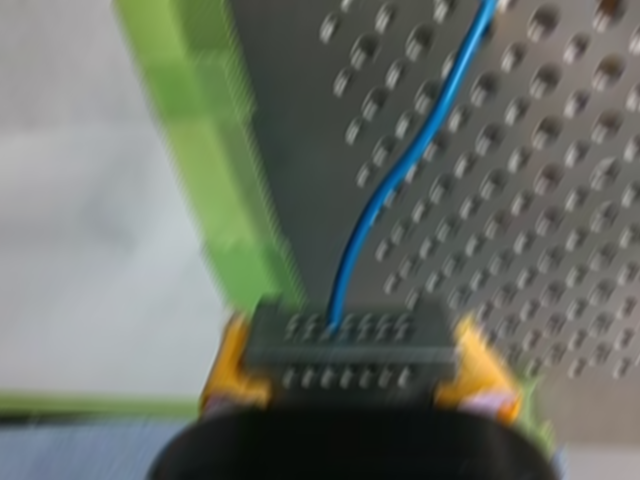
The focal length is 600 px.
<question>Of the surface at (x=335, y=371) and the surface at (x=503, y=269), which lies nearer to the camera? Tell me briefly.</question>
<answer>Going with the surface at (x=335, y=371).</answer>
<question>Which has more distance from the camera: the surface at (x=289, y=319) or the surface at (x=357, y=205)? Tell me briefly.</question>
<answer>Looks like the surface at (x=357, y=205).</answer>
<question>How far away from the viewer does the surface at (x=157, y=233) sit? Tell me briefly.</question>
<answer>The depth is 30.5 cm.</answer>
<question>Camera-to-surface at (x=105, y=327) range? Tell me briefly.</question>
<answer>It's roughly 36.7 cm from the lens.</answer>
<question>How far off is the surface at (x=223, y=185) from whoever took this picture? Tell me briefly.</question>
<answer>The depth is 27.3 cm.</answer>
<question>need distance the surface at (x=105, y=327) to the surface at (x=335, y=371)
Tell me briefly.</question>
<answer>That's roughly 29.3 cm.</answer>
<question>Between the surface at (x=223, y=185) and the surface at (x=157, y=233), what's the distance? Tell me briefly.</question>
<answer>Around 5.4 cm, point to point.</answer>
